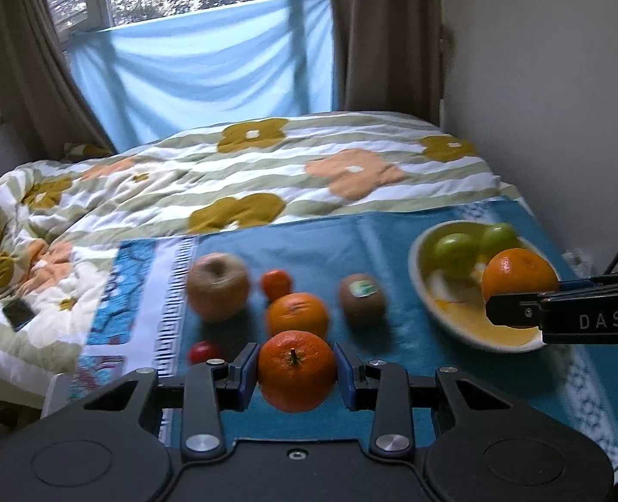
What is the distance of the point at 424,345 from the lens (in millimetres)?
295

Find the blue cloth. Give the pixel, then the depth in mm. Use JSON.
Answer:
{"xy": [303, 246], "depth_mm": 419}

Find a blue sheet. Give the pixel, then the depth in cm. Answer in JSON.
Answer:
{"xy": [200, 73], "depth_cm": 133.7}

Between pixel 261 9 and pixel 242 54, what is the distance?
253 mm

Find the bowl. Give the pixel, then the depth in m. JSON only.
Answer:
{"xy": [420, 280], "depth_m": 0.323}

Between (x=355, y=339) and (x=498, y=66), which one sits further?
(x=498, y=66)

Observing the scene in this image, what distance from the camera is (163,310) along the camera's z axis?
1.140 ft

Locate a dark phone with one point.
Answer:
[18,314]

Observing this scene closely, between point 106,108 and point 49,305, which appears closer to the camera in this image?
point 49,305

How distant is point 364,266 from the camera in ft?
1.26

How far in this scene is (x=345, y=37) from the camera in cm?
125.0

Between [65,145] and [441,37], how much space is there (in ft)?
6.40

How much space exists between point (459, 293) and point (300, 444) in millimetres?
327

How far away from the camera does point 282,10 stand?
121.0cm

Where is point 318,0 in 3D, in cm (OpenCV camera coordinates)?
(5.5, -120.9, 120.1)

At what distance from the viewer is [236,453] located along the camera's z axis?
0.06 metres

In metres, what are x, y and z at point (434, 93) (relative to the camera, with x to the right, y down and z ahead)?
(0.608, -0.770, 1.346)

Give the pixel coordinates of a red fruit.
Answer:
(204,352)

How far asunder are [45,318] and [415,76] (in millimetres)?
1714

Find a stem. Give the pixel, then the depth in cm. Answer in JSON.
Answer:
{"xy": [294, 355], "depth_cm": 11.9}

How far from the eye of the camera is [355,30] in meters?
1.17

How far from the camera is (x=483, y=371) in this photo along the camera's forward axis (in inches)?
10.51

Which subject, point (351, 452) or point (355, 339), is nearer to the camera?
point (351, 452)
